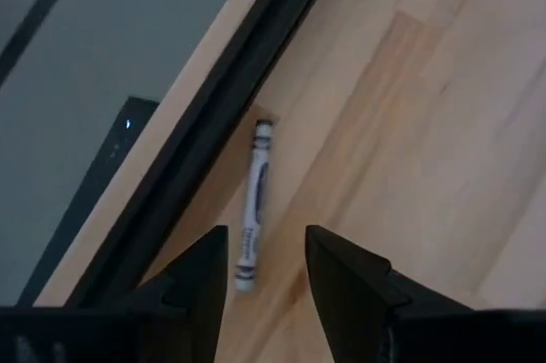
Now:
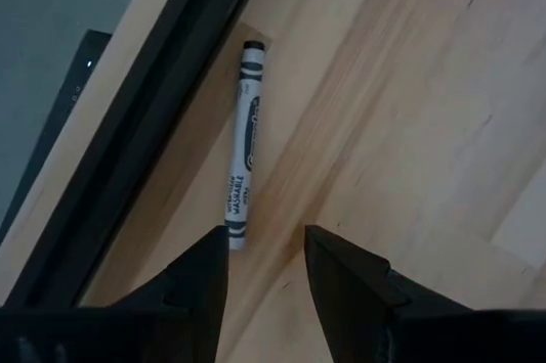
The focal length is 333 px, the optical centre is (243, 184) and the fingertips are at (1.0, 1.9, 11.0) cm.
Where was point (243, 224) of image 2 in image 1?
[252, 269]
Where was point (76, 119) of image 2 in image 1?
[124, 169]
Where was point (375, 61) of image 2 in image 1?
[366, 134]
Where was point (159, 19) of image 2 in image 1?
[196, 95]
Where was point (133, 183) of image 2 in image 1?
[162, 231]
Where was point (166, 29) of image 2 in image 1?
[202, 101]
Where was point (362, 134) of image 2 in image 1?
[355, 194]
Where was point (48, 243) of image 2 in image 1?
[90, 278]
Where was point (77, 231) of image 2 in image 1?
[113, 269]
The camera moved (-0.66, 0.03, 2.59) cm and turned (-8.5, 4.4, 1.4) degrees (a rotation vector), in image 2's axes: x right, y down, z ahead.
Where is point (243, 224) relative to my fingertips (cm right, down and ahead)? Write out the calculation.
Match in image 1: (252, 269)
Lens distortion: small
Corrected for the turn = (252, 269) rotated by (8.5, -4.4, -1.4) degrees = (228, 218)
Parallax in x = 228 - 243 = -15 px
Pixels from centre = 228 - 243 = -15 px
Depth = (focal length * move right - pixels from centre * move ahead) / parallax = (333 * (-0.66) - (-15) * 2.59) / (-15) = (-219.78 - (-38.85)) / (-15) = -180.93 / (-15) = 12.1 cm
Right of the camera = (x - centre x) * depth / focal length = (243 - 243) * 12.1 / 333 = 0.0 cm
Down from the camera = (y - centre y) * depth / focal length = (224 - 184) * 12.1 / 333 = 1.5 cm
From the fingertips = (right, down, depth) - fingertips = (0.0, 1.5, 12.1) - (1.0, 1.9, 11.0) = (-1.0, -0.4, 1.1) cm
Between the fingers? maybe
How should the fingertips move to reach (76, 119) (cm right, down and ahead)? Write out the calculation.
Match in image 1: (124, 169)
Lens distortion: small
Corrected for the turn = (124, 169) rotated by (8.5, -4.4, -1.4) degrees = (91, 121)
Parallax in x = 91 - 76 = 15 px
Pixels from centre = 91 - 243 = -152 px
Depth = (focal length * move right - pixels from centre * move ahead) / parallax = (333 * (-0.66) - (-152) * 2.59) / 15 = (-219.78 - (-393.68)) / 15 = 173.9 / 15 = 11.6 cm
Right of the camera = (x - centre x) * depth / focal length = (76 - 243) * 11.6 / 333 = -5.8 cm
Down from the camera = (y - centre y) * depth / focal length = (119 - 184) * 11.6 / 333 = -2.3 cm
From the fingertips = (right, down, depth) - fingertips = (-5.8, -2.3, 11.6) - (1.0, 1.9, 11.0) = (-6.8, -4.2, 0.6) cm
Between the fingers? no
